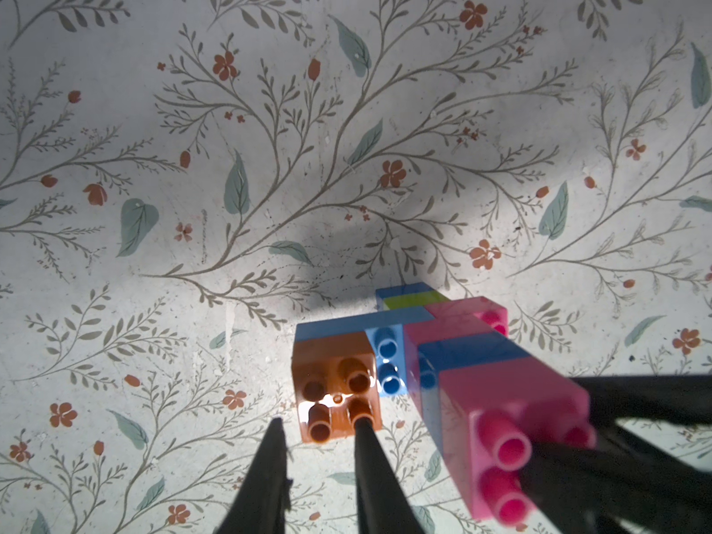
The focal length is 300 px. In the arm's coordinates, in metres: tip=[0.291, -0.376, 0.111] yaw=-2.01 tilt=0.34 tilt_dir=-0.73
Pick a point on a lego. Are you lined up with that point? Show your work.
Lego: pixel (333, 364)
Where the gripper would land: (325, 406)
Gap right in the picture ~ 0.003 m
Gap up in the picture ~ 0.015 m
Picture right, in the arm's axes = (cos(yaw), sin(yaw)) = (cos(-2.01), sin(-2.01)) = (-0.425, -0.905)
Picture up, in the arm's axes = (-sin(yaw), cos(yaw)) = (0.905, -0.425)
Move = gap right * picture right + gap up * picture up = 0.003 * (-0.425, -0.905) + 0.015 * (0.905, -0.425) = (0.012, -0.009) m
Goal = tip + move = (0.291, -0.376) + (0.012, -0.009) = (0.303, -0.385) m
Length of the move = sqrt(0.012**2 + (-0.009)**2) = 0.015 m
Lined up (within 0.02 m)? 0.015 < 0.02, so yes
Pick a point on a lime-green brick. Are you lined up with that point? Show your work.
Lime-green brick: pixel (405, 301)
Where the gripper would land: (325, 406)
Gap right in the picture ~ 0.046 m
Gap up in the picture ~ 0.025 m
Picture right, in the arm's axes = (cos(yaw), sin(yaw)) = (cos(-2.01), sin(-2.01)) = (-0.425, -0.905)
Picture up, in the arm's axes = (-sin(yaw), cos(yaw)) = (0.905, -0.425)
Move = gap right * picture right + gap up * picture up = 0.046 * (-0.425, -0.905) + 0.025 * (0.905, -0.425) = (0.003, -0.052) m
Goal = tip + move = (0.291, -0.376) + (0.003, -0.052) = (0.294, -0.428) m
Length of the move = sqrt(0.003**2 + (-0.052)**2) = 0.052 m
Lined up (within 0.02 m)? 0.052 >= 0.02, so no
